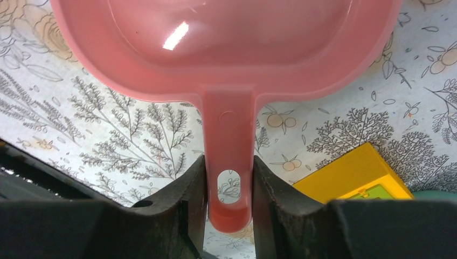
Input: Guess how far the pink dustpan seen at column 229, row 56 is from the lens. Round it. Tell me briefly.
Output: Around 5 in.
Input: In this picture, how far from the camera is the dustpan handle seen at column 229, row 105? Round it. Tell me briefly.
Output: Around 4 in.
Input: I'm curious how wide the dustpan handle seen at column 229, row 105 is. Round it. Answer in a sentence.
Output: It measures about 1 in.
